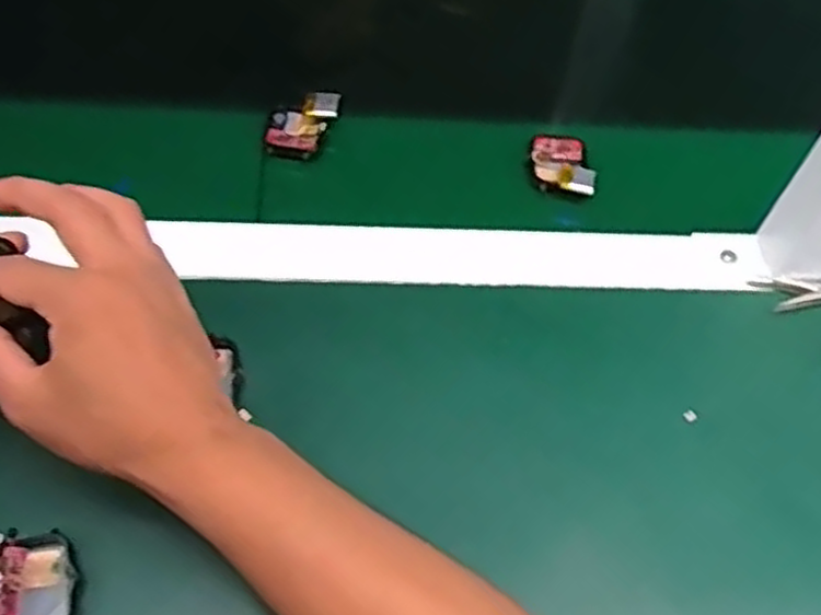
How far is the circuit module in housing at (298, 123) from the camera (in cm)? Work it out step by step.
Edges: (268, 117), (338, 117)
Actual size ≈ 4.5 cm
Size in the image = 338 - 268 = 70 px
Focal length ≈ 830 px
Depth = focal length * actual size / size in the image = 830 * 4.5 / 70 = 53.4 cm
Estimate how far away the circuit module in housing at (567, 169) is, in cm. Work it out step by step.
Edges: (531, 171), (595, 171)
Actual size ≈ 4.1 cm
Size in the image = 595 - 531 = 64 px
Depth = focal length * actual size / size in the image = 830 * 4.1 / 64 = 53.2 cm
